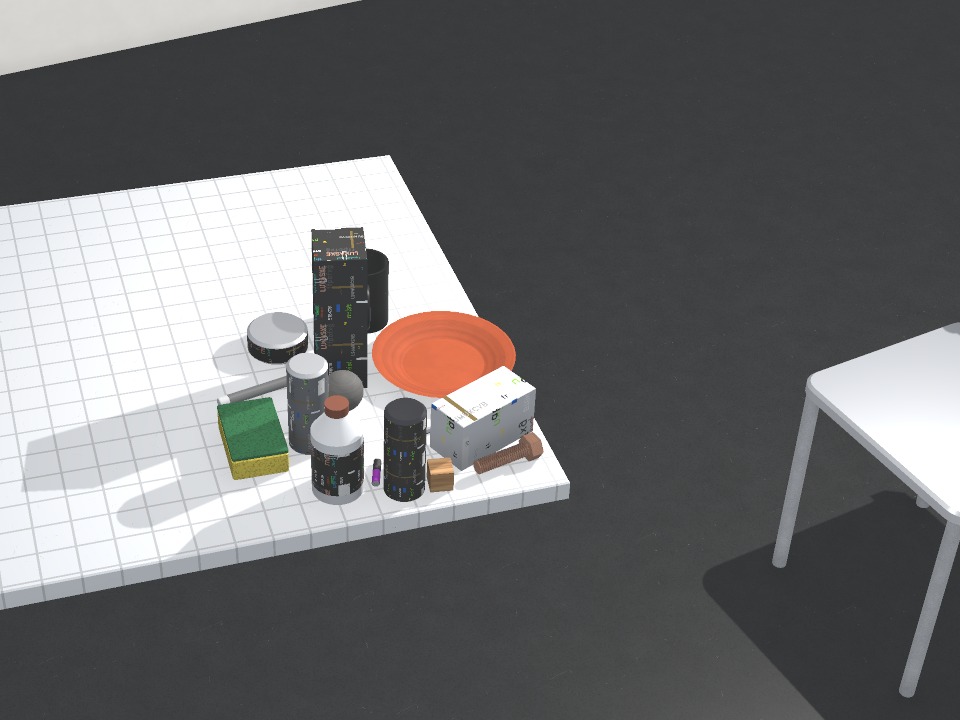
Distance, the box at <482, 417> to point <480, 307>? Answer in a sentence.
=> The box at <482, 417> and point <480, 307> sit about 1.86 m from each other.
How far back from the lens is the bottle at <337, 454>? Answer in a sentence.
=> Looking through the camera, the bottle at <337, 454> is about 2.06 m away.
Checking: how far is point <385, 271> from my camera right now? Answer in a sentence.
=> From the lens, point <385, 271> is about 2.36 m away.
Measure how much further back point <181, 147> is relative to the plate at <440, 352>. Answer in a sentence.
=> Behind the plate at <440, 352>, at a greater camera distance, sits point <181, 147>, by 2.16 m.
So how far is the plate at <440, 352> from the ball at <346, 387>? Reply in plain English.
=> Straight-line distance, the plate at <440, 352> to the ball at <346, 387>: 0.19 m.
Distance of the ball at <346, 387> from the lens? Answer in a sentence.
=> The depth of the ball at <346, 387> is 2.23 m.
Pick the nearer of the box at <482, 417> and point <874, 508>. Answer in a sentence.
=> Measured from the camera, the closer of the box at <482, 417> and point <874, 508> is the box at <482, 417>.
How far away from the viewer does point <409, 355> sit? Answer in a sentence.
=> The distance from the camera to point <409, 355> is 2.36 m.
